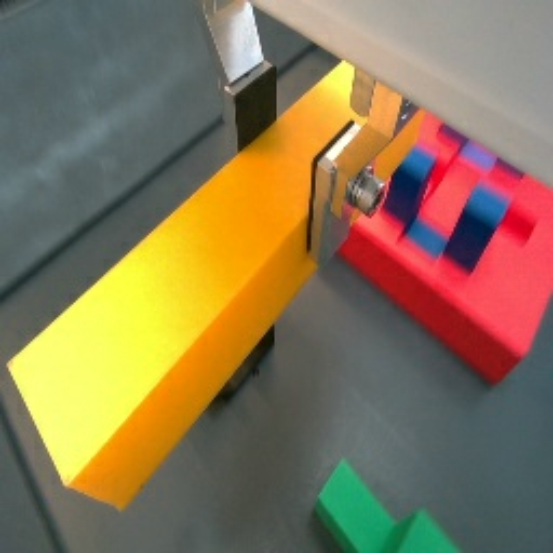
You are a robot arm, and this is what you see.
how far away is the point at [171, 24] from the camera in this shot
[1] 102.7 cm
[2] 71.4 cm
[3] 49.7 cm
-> 3
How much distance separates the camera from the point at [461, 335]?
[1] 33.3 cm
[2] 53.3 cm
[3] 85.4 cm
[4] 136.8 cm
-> 1
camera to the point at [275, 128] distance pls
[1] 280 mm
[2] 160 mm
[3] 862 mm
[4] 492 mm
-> 2
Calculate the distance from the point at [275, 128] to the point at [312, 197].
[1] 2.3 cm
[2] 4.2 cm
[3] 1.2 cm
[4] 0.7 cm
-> 2
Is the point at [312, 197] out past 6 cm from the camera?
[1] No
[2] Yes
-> 2
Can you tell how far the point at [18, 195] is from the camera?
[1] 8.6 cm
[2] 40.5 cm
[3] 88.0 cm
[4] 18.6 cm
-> 2
